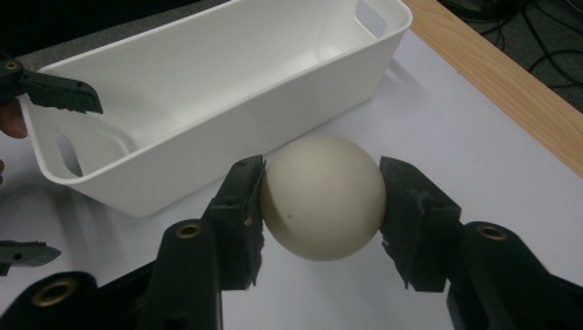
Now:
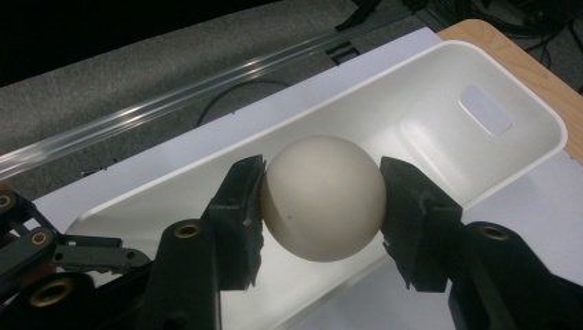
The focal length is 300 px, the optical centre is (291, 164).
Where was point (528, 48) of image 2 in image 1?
[484, 31]
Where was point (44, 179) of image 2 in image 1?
hidden
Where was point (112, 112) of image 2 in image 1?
hidden
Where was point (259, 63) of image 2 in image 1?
hidden
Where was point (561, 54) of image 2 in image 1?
[515, 37]
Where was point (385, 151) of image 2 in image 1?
[306, 70]
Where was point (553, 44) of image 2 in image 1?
[507, 28]
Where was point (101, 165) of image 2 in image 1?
hidden
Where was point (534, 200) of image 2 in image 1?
[424, 102]
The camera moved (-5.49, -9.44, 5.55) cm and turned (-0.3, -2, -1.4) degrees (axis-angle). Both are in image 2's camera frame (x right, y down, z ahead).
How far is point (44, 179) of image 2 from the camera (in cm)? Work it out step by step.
Match in image 1: hidden, so can't triangulate
Depth by eye ~ 102.4 cm
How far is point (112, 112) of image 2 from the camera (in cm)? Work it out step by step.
Match in image 1: hidden, so can't triangulate
Depth by eye ~ 111.0 cm
